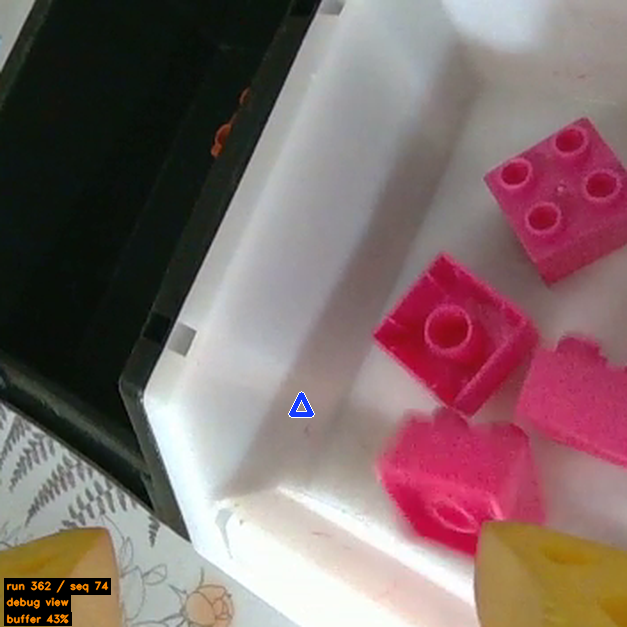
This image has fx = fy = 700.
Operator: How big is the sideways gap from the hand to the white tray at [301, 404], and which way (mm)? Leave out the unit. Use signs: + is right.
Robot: 3
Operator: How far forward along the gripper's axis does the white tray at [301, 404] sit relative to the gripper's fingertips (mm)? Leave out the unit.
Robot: 96
